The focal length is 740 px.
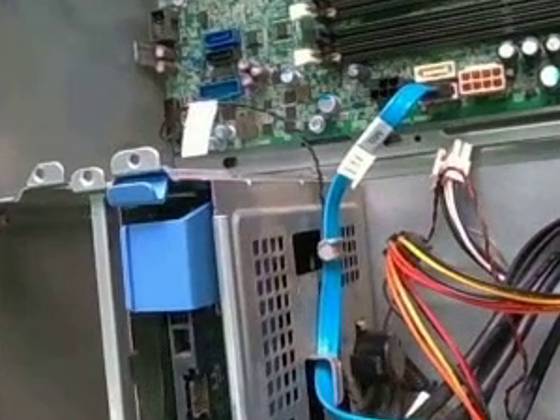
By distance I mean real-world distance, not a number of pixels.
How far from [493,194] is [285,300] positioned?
118 mm

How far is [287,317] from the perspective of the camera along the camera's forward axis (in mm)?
259

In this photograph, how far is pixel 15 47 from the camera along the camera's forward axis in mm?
292

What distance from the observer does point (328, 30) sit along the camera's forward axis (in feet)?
1.083

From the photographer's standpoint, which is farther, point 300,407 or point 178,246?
point 300,407

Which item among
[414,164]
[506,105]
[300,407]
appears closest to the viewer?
[300,407]

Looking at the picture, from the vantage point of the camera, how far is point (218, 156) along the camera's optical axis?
372 mm

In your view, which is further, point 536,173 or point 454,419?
point 536,173

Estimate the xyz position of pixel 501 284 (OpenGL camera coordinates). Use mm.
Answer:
(76, -25, -255)

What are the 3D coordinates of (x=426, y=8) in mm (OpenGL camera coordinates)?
(64, 88, -319)

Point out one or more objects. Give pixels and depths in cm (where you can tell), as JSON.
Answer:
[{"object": "disk", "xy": [190, 404], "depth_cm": 22.0}, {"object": "blue data cable", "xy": [336, 214]}]

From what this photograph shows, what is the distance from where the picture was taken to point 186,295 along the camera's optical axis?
0.214 m

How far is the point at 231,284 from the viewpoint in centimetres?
22.0

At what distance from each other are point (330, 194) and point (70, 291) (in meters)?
0.114

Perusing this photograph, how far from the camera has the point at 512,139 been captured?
318 millimetres

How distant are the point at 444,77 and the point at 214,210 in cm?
13.9

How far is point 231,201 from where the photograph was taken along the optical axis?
231 millimetres

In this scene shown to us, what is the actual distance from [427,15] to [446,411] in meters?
0.163
